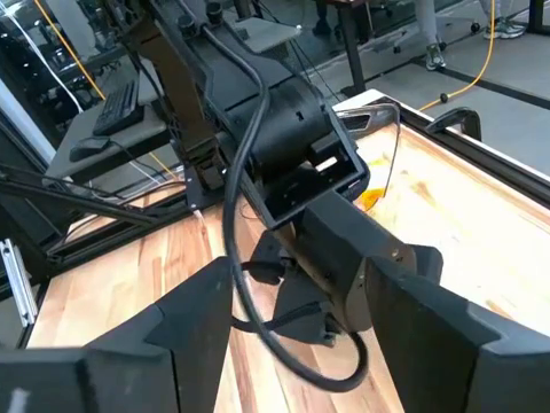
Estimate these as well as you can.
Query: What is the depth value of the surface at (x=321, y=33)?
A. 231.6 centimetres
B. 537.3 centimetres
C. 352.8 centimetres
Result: C.
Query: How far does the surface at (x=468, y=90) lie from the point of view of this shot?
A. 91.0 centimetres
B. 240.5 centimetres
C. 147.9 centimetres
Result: B.
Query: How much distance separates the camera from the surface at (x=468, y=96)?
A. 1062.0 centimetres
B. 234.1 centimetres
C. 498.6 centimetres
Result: B.
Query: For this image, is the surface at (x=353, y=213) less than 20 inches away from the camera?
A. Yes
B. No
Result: A.
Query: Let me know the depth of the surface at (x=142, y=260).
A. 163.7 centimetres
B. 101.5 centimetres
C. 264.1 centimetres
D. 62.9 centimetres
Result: D.
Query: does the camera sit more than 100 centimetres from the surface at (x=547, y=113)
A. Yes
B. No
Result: A.
